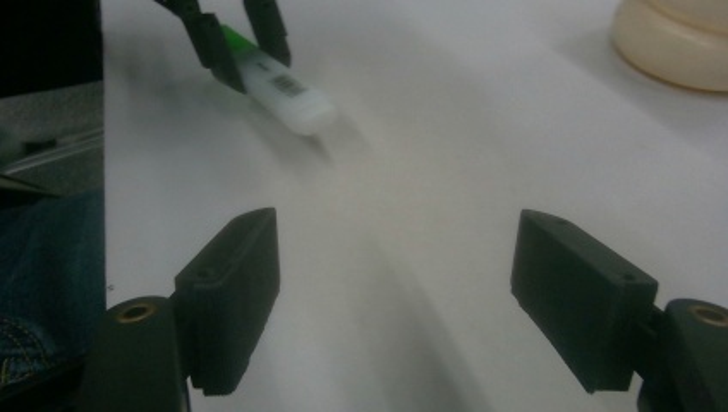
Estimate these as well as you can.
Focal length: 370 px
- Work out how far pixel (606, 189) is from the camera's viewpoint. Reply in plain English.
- In camera coordinates, pixel (606, 189) has a depth of 181 millimetres.
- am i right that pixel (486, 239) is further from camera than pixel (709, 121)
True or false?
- False.
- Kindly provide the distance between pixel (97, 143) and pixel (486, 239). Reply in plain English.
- Between pixel (97, 143) and pixel (486, 239), the distance is 1565 millimetres.
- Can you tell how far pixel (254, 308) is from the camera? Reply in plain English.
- From where the picture was taken, pixel (254, 308) is about 77 millimetres away.
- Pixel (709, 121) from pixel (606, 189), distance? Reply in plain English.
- Pixel (709, 121) and pixel (606, 189) sit about 86 millimetres from each other.
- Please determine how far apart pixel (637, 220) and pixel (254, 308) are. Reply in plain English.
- Straight-line distance, pixel (637, 220) to pixel (254, 308): 175 millimetres.
